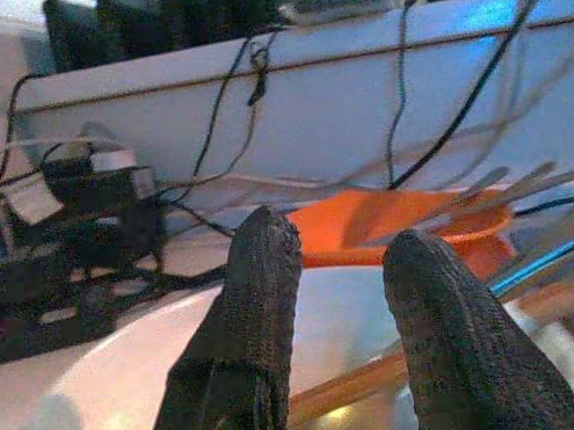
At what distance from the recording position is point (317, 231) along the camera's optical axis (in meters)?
0.411

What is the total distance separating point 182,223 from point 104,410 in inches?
17.67

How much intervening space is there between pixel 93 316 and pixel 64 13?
48.7cm

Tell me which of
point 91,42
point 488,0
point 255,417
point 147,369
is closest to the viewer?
point 255,417

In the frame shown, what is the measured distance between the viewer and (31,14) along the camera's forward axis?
71.7cm

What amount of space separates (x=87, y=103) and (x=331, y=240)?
0.414m

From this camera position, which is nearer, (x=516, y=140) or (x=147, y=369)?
(x=147, y=369)

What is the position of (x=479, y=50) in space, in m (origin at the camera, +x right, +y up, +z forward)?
(0.197, 0.168, 0.476)

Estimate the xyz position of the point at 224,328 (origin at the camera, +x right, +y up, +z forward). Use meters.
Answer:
(-0.009, -0.016, 0.067)

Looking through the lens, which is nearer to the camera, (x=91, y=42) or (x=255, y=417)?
(x=255, y=417)

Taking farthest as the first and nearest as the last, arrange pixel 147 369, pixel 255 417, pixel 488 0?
pixel 488 0, pixel 147 369, pixel 255 417

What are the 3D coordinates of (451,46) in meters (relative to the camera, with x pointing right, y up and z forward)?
(0.171, 0.174, 0.484)

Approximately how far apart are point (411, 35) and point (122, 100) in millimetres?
369

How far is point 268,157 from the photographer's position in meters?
0.573

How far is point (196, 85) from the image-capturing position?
579mm

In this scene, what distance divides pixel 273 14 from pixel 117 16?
21.5 centimetres

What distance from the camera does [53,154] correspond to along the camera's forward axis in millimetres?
624

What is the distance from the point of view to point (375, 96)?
51.8 centimetres

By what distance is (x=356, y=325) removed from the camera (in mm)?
224

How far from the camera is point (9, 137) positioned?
0.602m

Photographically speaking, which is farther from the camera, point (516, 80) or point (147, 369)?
point (516, 80)

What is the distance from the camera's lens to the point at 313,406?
0.152m

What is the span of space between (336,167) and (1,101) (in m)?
0.465
